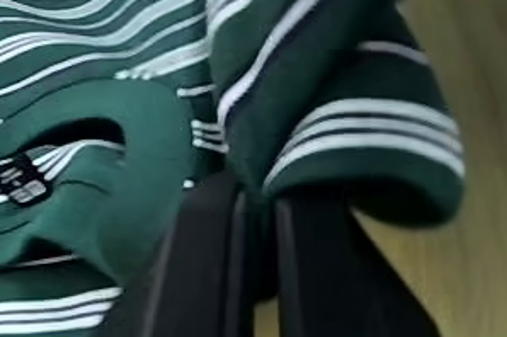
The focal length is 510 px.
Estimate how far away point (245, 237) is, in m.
0.070
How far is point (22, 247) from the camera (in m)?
0.163
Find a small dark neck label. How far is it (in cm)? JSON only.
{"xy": [16, 177], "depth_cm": 18.4}
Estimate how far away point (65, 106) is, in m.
0.195
